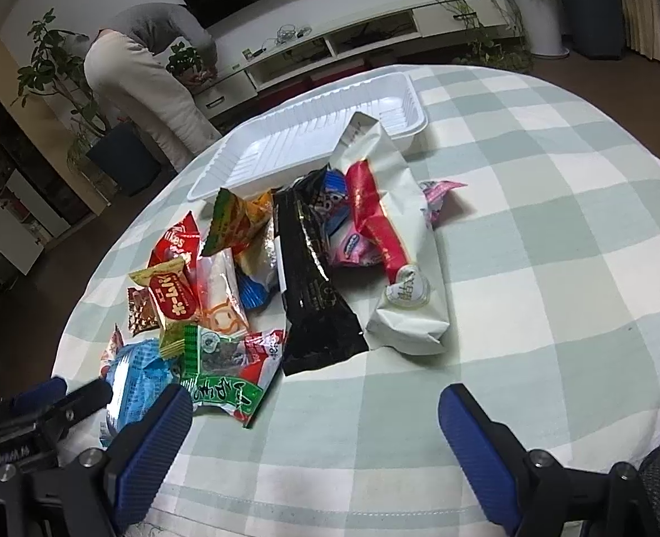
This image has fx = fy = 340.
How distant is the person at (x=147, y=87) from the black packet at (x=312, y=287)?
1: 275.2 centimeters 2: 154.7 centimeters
2
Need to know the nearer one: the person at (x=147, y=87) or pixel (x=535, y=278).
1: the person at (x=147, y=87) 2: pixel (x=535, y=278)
2
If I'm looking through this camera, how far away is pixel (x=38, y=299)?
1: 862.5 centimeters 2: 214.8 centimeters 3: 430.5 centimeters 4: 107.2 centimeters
2
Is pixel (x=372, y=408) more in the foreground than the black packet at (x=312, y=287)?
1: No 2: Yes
2
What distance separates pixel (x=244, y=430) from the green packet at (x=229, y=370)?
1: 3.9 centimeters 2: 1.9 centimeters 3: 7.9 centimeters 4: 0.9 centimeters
1
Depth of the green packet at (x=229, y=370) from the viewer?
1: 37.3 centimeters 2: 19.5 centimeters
2
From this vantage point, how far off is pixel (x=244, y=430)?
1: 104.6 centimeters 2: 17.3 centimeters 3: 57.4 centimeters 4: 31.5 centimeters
2
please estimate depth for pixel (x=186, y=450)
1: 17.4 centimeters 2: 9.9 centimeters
1
